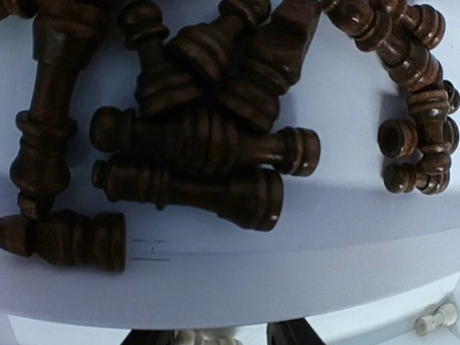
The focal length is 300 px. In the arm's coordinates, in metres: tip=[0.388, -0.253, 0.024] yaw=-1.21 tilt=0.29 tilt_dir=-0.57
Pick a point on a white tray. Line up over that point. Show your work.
White tray: pixel (350, 243)
Where the gripper would land: (217, 297)
Error right in the picture ≈ 0.054 m
Error up in the picture ≈ 0.014 m
Picture right, in the arm's axes = (cos(yaw), sin(yaw)) = (cos(-1.21), sin(-1.21)) = (0.353, -0.936)
Picture up, in the arm's axes = (-sin(yaw), cos(yaw)) = (0.936, 0.353)
Move = error right × picture right + error up × picture up = 0.054 × (0.353, -0.936) + 0.014 × (0.936, 0.353) = (0.032, -0.046) m
Goal = tip + move = (0.388, -0.253) + (0.032, -0.046) = (0.420, -0.299) m
Distance to move = √(0.032² + (-0.046)²) = 0.056 m
Lined up before the move (within 0.02 m)? 0.056 ≥ 0.02, so no
